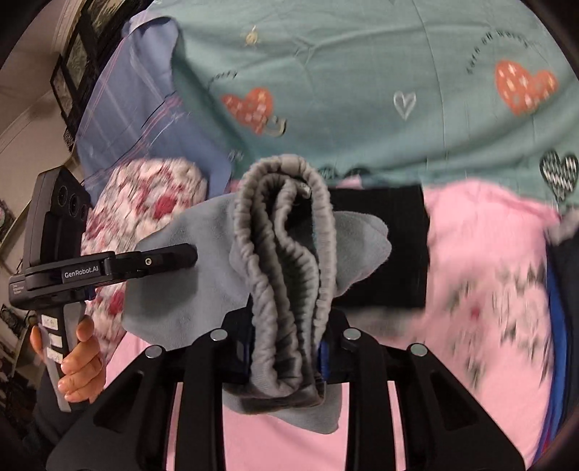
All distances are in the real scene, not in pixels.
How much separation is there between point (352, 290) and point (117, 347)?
57.9 cm

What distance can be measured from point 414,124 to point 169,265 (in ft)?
1.412

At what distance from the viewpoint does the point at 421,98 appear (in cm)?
28.2

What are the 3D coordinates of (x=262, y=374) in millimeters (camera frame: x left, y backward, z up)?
(8, -67, -48)

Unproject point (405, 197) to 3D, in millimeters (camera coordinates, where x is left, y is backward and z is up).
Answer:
(-135, -226, 45)

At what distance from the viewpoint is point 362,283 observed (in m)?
0.216

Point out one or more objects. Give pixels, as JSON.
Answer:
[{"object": "bunched elastic waistband", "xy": [286, 232]}]

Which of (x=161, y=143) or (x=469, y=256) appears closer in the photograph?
(x=469, y=256)

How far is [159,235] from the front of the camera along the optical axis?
0.168 metres

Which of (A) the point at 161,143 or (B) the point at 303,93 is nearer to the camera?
(B) the point at 303,93

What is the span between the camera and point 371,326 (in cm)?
26.4

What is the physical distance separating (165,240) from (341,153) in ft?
1.358

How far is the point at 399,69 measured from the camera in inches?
10.31

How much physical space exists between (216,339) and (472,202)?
0.434 m

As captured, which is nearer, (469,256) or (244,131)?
(469,256)

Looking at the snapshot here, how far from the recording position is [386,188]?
242mm

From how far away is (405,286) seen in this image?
0.201m

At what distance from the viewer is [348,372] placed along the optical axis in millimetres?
63
